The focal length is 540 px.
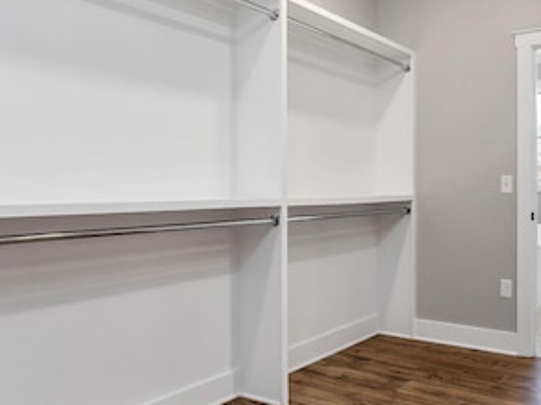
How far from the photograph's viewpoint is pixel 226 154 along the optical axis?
2734 mm

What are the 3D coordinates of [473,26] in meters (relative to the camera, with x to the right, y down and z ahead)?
(1.31, -1.14, 3.31)

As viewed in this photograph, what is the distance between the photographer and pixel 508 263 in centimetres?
321

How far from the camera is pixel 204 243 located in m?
2.68

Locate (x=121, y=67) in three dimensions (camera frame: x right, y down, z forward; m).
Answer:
(-0.57, -0.54, 2.33)

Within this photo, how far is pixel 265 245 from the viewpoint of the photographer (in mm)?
2661

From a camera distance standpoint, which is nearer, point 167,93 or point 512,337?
point 167,93

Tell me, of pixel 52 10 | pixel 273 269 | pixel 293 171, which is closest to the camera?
pixel 52 10

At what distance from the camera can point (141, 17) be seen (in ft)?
7.84

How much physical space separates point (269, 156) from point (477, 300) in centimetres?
176

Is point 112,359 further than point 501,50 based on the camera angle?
No

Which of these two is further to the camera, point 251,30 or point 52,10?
point 251,30

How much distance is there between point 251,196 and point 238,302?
1.80 ft

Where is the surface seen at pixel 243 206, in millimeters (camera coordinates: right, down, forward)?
(-97, 15, 2417)

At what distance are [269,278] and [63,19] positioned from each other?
1.35 m

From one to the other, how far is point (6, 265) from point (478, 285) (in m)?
2.58

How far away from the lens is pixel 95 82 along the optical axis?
2257 mm

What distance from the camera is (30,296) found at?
210 centimetres

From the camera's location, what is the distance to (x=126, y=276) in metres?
2.39

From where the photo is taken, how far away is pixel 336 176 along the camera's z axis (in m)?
3.44

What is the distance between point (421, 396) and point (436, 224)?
1.28 m

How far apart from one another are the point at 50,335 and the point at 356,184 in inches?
80.8

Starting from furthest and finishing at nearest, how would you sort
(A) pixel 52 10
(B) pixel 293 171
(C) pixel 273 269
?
(B) pixel 293 171, (C) pixel 273 269, (A) pixel 52 10
